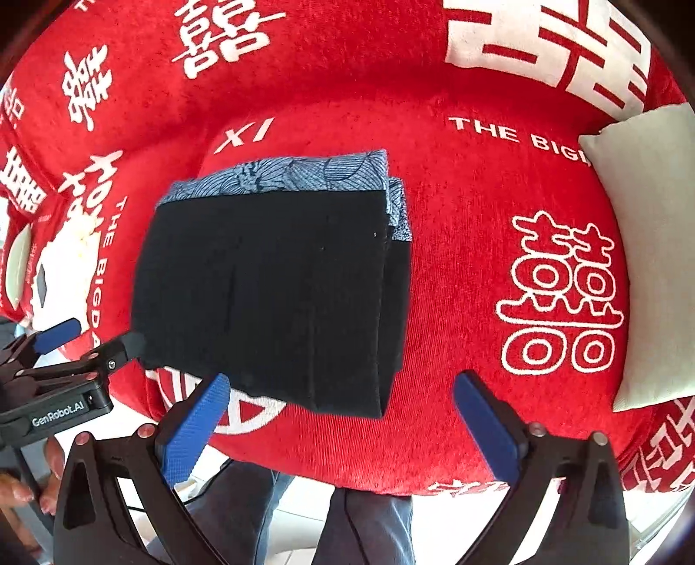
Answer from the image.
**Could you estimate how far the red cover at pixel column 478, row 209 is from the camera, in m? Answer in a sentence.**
Relative to the camera, the red cover at pixel column 478, row 209 sits at a depth of 0.232 metres.

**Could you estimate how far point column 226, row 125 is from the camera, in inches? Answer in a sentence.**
Looking through the camera, point column 226, row 125 is about 13.8 inches away.

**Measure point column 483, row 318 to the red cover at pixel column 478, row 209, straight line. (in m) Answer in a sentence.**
The distance separating point column 483, row 318 and the red cover at pixel column 478, row 209 is roughly 0.108 metres.

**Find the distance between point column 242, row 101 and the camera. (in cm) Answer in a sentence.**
The z-distance from the camera to point column 242, row 101 is 30.1 centimetres.

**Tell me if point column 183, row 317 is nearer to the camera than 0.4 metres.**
Yes

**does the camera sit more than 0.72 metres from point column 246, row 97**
No

